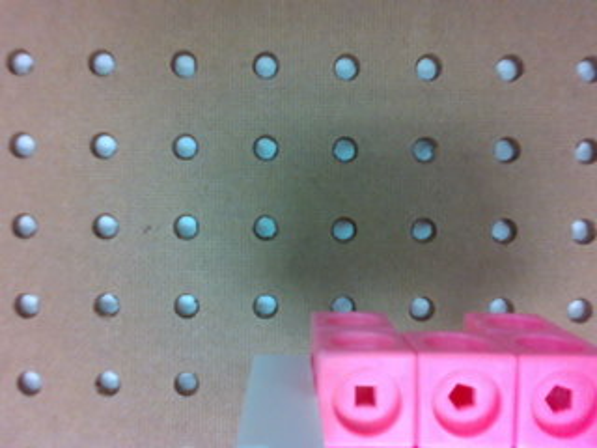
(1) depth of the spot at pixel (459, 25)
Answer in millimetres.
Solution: 173 mm
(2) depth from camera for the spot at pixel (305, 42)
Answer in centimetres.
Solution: 17.3 cm
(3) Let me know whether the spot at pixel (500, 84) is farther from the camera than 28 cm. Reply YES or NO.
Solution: NO
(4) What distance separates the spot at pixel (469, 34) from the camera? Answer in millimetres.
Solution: 173 mm
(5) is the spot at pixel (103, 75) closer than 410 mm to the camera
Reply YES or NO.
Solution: YES
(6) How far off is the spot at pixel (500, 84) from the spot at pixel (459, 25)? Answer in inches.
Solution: 0.9 in
